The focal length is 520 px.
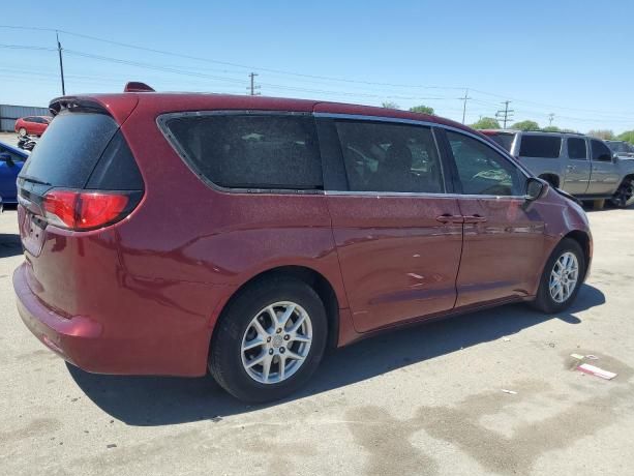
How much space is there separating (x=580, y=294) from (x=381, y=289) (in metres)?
3.57

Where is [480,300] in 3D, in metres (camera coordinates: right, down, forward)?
(1.37, 0.52, 4.40)

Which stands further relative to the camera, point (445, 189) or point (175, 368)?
point (445, 189)

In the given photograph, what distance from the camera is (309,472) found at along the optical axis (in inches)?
103

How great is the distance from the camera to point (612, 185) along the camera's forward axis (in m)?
14.3

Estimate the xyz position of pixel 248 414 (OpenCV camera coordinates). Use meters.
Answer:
(-0.41, 1.06, 3.14)

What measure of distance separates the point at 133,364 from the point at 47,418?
0.67 m

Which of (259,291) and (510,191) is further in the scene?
(510,191)

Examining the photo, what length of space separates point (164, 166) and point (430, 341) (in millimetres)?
2708

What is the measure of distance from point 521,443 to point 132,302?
228cm

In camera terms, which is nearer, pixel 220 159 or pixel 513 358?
pixel 220 159

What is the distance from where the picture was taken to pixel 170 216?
2732 mm

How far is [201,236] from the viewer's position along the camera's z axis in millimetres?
2803

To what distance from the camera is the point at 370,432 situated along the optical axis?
3001 millimetres

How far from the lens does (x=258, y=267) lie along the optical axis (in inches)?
117

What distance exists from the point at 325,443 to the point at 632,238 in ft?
30.7

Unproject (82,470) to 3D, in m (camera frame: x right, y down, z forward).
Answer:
(-1.14, 1.13, 2.54)

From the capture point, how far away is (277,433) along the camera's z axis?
295 cm

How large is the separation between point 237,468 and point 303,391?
2.95 ft

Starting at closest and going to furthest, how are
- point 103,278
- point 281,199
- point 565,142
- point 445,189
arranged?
1. point 103,278
2. point 281,199
3. point 445,189
4. point 565,142

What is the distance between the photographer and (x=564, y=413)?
3334 millimetres

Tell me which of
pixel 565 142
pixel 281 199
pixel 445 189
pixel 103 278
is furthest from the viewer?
pixel 565 142

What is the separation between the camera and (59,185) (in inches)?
111
